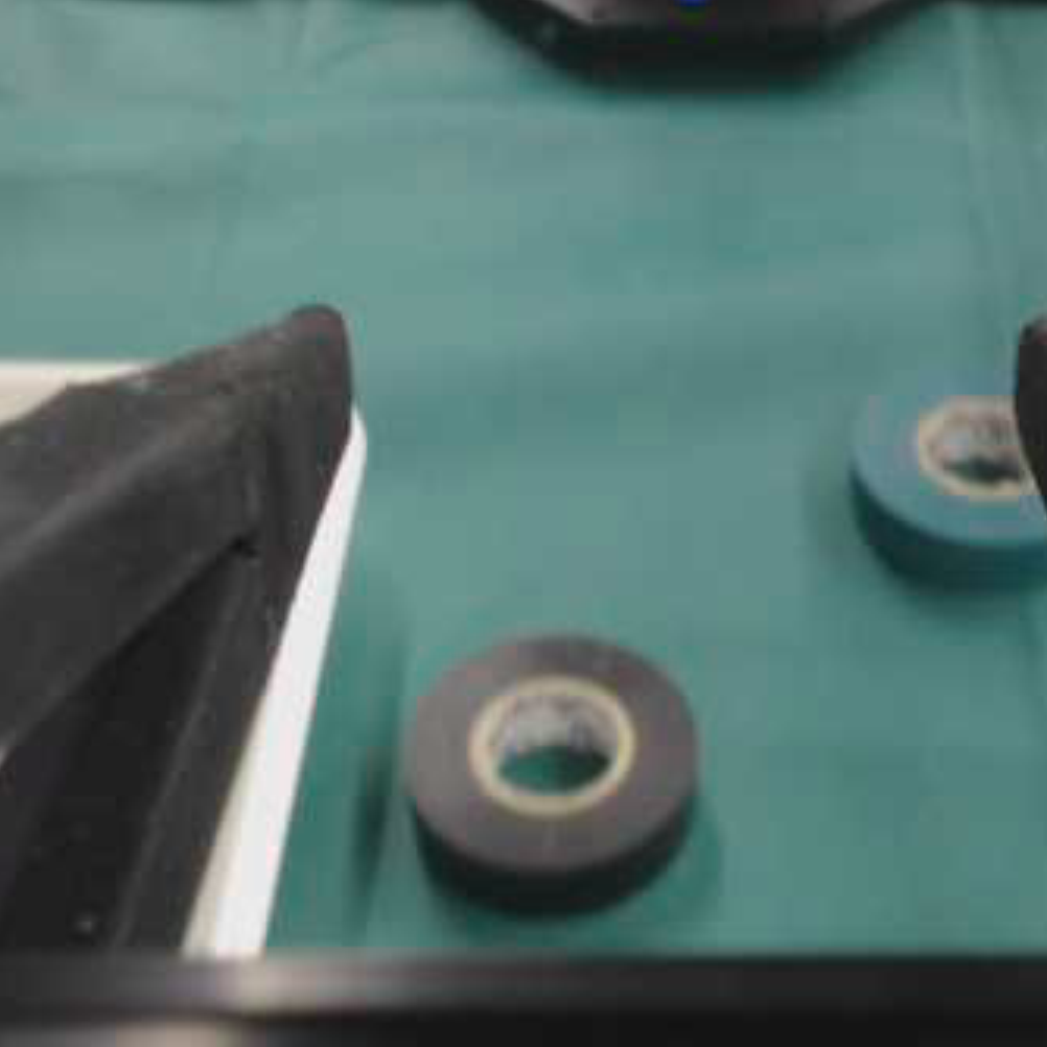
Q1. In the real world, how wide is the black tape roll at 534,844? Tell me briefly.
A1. My estimate is 6.5 cm.

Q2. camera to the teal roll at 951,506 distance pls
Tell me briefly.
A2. The teal roll at 951,506 sits about 52.8 cm away.

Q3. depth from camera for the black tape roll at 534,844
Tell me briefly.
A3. That's 43.8 cm.

